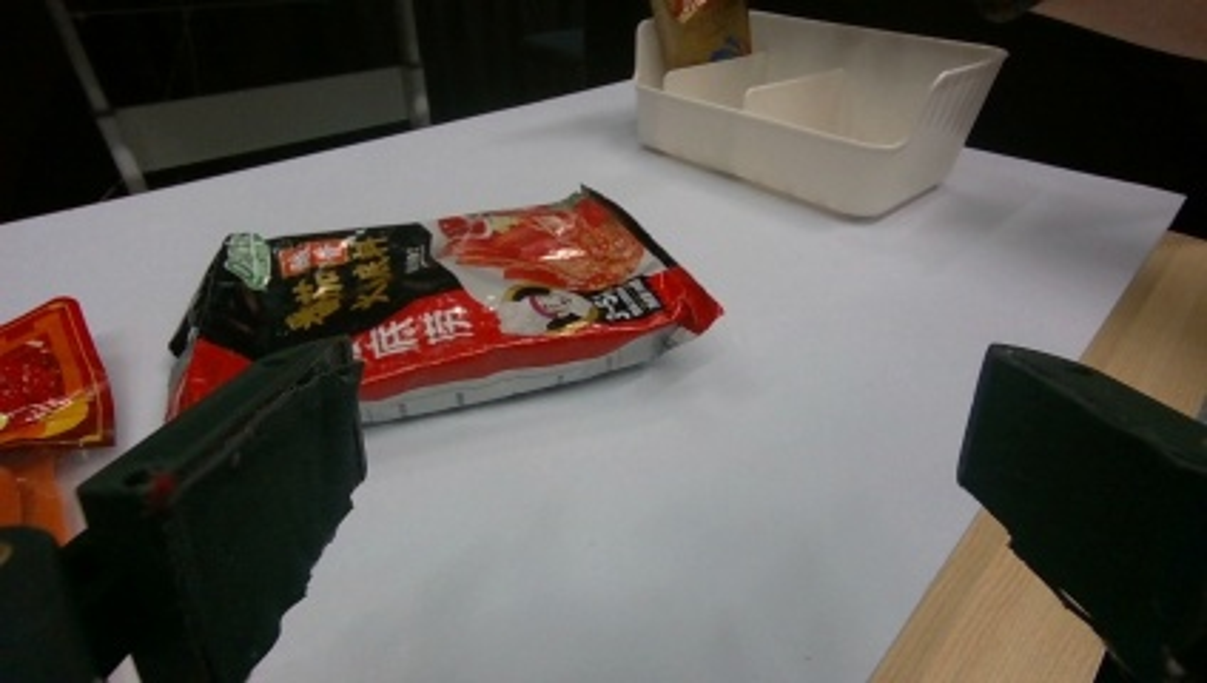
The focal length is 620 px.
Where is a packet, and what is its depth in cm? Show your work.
Location: (491, 305)
Endpoints: (171, 345), (691, 278)
Apparent span = √((691 - 171)² + (345 - 278)²) = 524 px
True span ≈ 22.2 cm
Distance = focal length · true span / apparent span = 620 · 22.2 / 524 = 26.3 cm
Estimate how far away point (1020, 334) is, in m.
0.301
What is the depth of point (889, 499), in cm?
21.7
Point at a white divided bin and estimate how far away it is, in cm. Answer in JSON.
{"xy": [832, 118], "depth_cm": 49.6}
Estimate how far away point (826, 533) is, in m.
0.204
